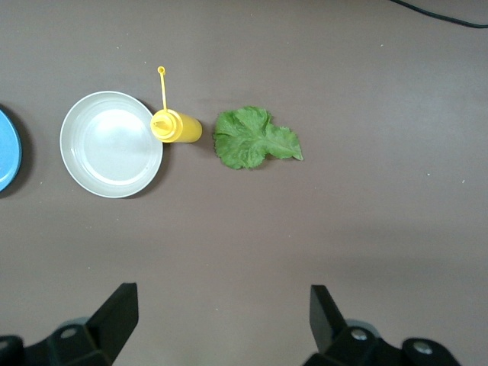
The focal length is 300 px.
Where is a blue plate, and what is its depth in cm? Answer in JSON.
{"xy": [11, 150], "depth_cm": 57.2}
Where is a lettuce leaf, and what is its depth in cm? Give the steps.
Pixel: (246, 136)
Edges: (214, 143), (290, 130)
Span in pixels = sqrt((290 - 214)**2 + (143 - 130)**2) = 77 px
True span ~ 14.2 cm
Distance from the camera = focal length * true span / span in pixels = 300 * 14.2 / 77 = 55.3 cm
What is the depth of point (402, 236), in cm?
56.3
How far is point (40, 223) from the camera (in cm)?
60.4
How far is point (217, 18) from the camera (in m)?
0.535
